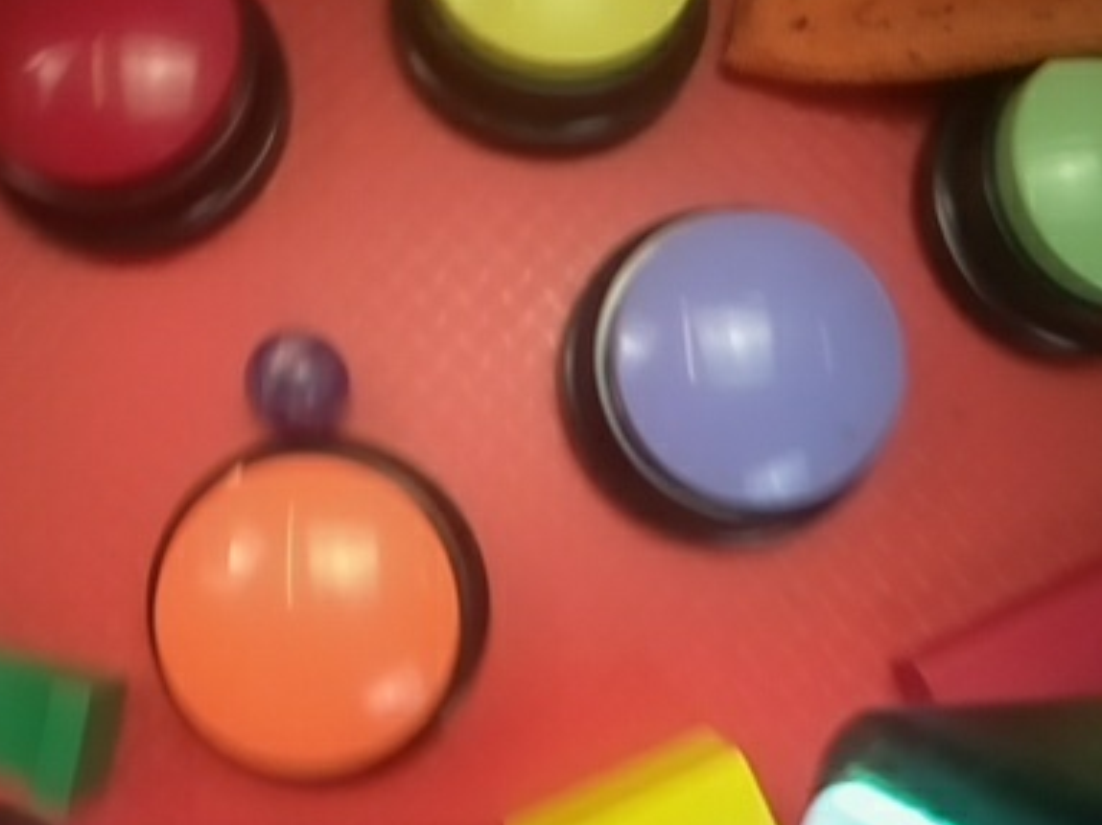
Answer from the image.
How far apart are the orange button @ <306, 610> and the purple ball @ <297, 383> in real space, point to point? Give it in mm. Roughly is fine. 55
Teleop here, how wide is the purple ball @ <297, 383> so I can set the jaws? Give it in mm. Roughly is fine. 25
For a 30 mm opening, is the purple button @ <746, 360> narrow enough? Nope.
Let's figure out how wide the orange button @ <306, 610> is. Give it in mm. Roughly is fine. 71
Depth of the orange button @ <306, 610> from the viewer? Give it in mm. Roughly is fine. 216
